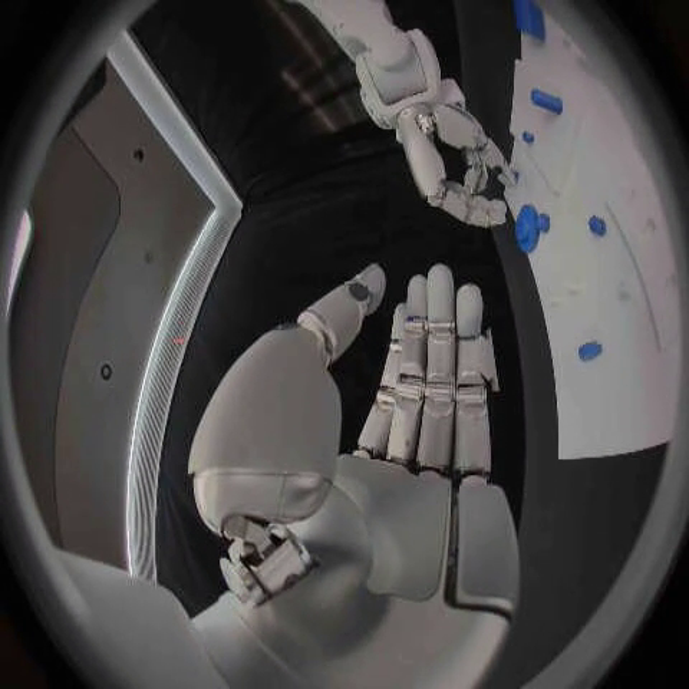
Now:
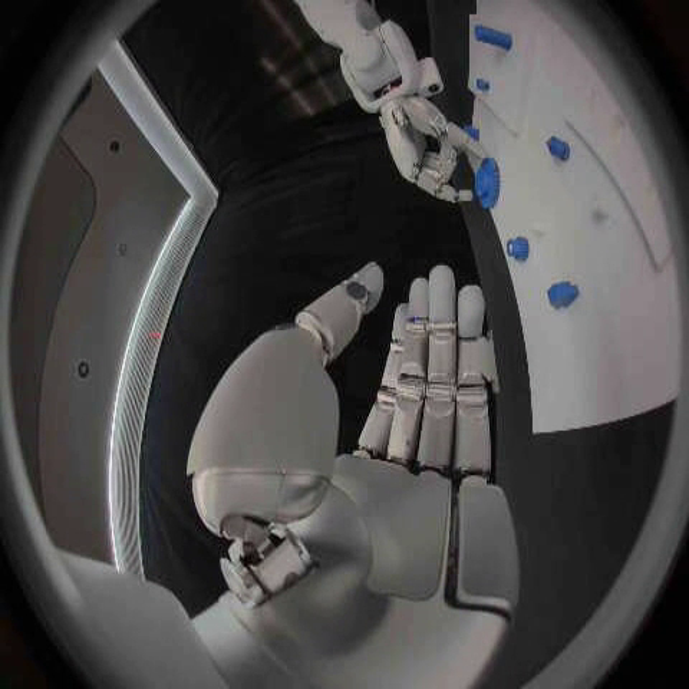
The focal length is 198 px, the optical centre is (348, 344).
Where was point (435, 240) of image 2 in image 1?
[462, 263]
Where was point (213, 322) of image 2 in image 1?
[238, 335]
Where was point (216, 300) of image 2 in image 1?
[241, 313]
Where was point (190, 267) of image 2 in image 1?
[213, 278]
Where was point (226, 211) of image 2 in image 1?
[250, 224]
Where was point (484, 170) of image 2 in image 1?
[524, 215]
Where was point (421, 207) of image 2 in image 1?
[447, 229]
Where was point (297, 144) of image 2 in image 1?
[321, 159]
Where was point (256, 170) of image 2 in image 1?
[279, 183]
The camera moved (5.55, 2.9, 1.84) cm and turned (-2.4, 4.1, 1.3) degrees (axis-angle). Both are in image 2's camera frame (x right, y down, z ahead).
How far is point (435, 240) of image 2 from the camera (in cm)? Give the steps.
Same point in image 1: (462, 263)
Lens distortion: too large to triangulate
Estimated depth: about 67.7 cm
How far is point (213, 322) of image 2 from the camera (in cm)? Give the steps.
Same point in image 1: (238, 335)
Lens distortion: too large to triangulate
Estimated depth: about 86.5 cm
